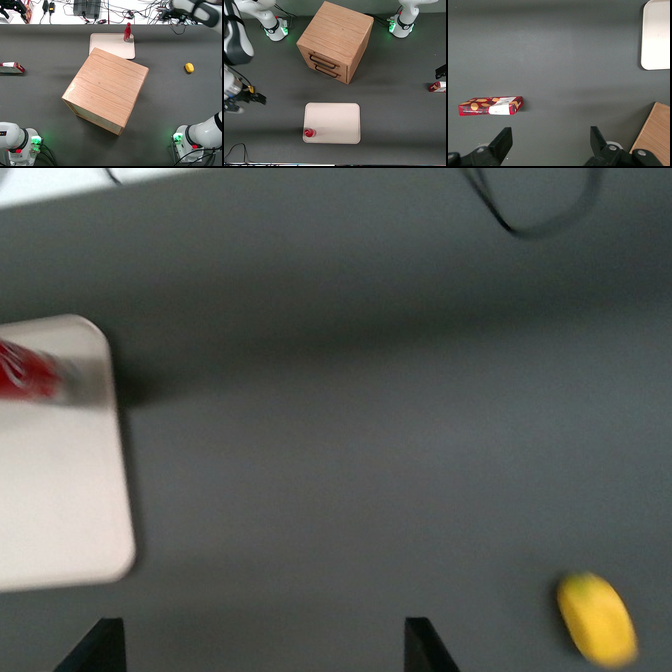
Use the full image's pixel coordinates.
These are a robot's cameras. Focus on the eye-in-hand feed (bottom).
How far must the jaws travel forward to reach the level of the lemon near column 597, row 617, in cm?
About 25.7 cm.

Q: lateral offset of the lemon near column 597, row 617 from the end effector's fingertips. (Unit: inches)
11.2 in to the right.

